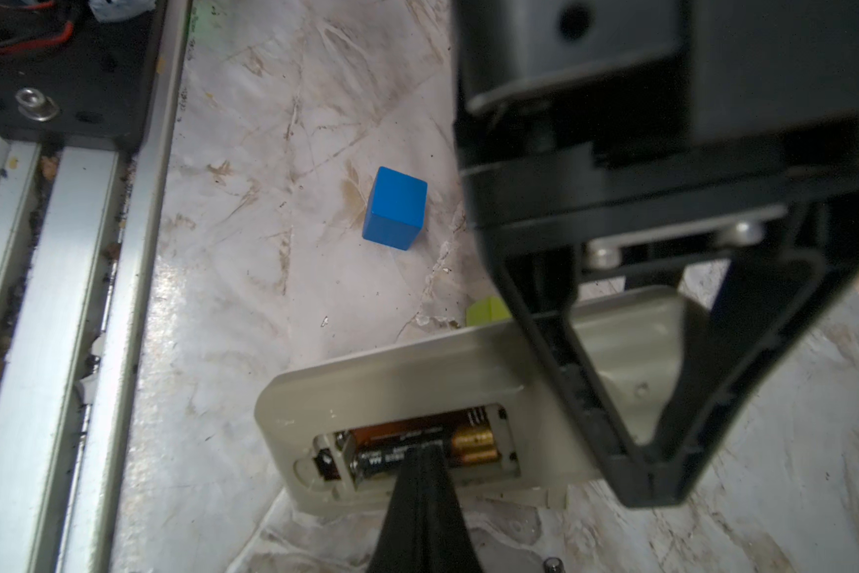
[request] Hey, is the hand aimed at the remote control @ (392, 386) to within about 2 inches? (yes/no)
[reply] Yes.
